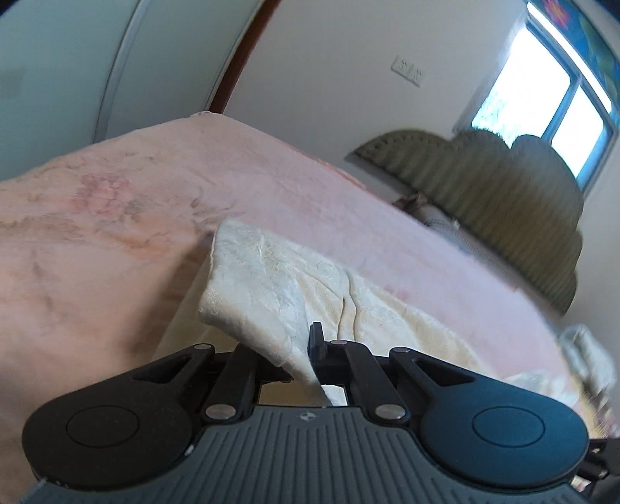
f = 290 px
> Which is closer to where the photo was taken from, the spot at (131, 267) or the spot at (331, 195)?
The spot at (131, 267).
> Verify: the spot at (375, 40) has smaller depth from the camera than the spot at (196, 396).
No.
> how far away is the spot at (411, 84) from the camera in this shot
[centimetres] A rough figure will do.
118 cm.
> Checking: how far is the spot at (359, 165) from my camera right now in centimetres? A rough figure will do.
143 cm.
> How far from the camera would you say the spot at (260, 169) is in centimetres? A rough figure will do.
45 cm.
